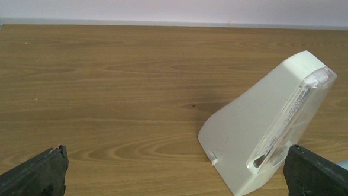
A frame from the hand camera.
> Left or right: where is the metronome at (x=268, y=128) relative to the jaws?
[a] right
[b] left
a
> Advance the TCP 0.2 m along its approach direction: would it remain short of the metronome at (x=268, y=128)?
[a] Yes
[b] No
b
